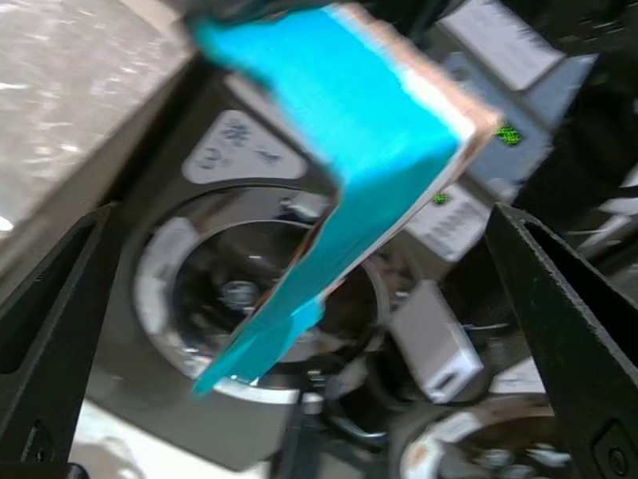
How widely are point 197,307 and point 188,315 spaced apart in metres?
0.033

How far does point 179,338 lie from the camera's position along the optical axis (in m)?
1.026

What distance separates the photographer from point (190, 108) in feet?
2.493

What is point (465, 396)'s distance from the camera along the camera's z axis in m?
0.513

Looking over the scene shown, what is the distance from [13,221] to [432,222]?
538mm

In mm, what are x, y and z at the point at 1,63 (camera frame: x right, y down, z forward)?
(-334, -186, 511)

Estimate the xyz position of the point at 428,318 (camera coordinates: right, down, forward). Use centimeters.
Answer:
(9.8, 7.1, 48.6)

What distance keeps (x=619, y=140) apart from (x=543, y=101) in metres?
0.313

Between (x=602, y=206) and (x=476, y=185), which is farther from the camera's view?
(x=476, y=185)

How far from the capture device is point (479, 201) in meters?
0.719

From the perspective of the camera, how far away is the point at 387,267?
2.678 ft

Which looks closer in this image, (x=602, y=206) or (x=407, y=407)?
(x=602, y=206)

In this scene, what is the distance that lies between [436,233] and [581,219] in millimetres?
365

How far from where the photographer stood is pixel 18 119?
473 millimetres

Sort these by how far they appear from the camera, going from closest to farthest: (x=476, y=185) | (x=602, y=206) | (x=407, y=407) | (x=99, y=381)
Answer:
(x=602, y=206), (x=407, y=407), (x=476, y=185), (x=99, y=381)

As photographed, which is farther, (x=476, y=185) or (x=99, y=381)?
(x=99, y=381)

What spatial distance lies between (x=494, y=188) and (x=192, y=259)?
0.523 meters

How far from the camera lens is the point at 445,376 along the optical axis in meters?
0.484

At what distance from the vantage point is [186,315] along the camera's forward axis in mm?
1008

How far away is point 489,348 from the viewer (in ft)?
1.559

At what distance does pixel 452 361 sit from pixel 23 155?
1.410ft

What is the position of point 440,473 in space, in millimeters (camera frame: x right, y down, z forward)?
(257, 503, 1143)

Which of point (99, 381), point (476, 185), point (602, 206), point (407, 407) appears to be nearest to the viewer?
point (602, 206)
